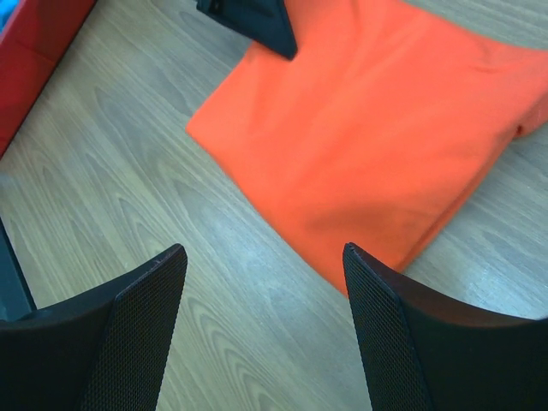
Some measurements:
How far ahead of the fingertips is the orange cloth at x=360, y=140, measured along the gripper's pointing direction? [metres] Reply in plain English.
For the fingertips to be even with the orange cloth at x=360, y=140, the arm must advance 0.120 m.
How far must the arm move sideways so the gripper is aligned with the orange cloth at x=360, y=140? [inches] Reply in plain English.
The sideways correction needed to align the end effector with the orange cloth at x=360, y=140 is 2.8 in right.
